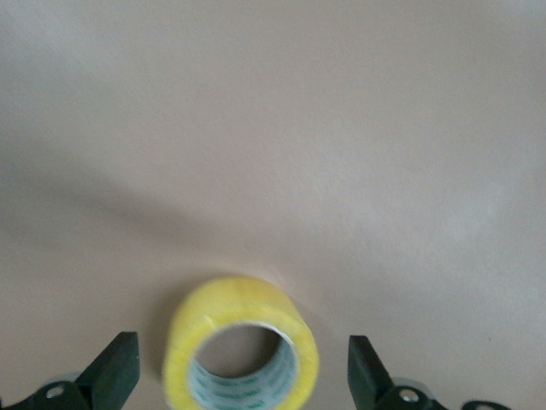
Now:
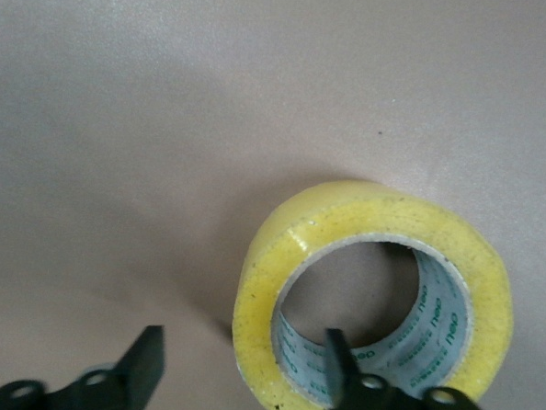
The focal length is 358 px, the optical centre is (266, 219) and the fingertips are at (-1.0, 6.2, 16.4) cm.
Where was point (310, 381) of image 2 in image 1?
[215, 404]
